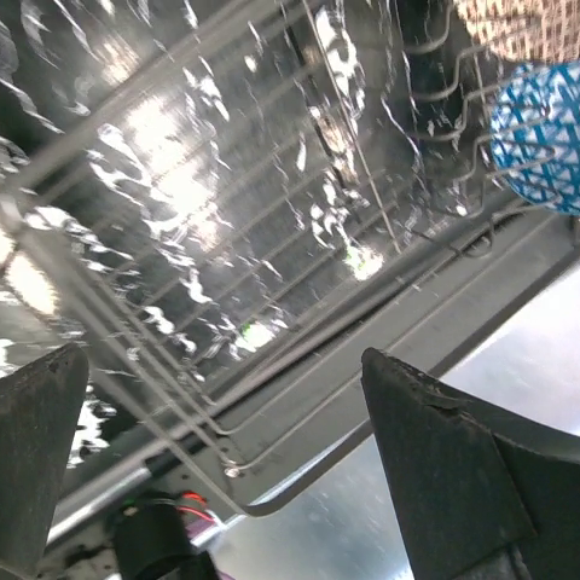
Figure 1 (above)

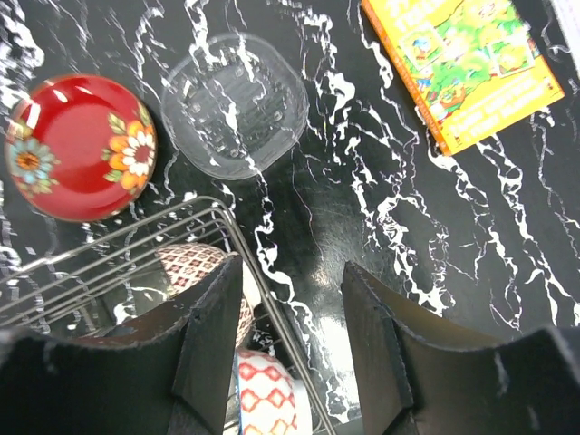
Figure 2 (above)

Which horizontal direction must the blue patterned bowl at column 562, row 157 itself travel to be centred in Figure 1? Left
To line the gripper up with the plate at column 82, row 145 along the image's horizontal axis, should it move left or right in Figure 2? Left
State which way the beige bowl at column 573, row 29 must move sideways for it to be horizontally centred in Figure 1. Left
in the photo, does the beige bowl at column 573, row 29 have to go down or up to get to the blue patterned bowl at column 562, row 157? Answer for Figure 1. Down
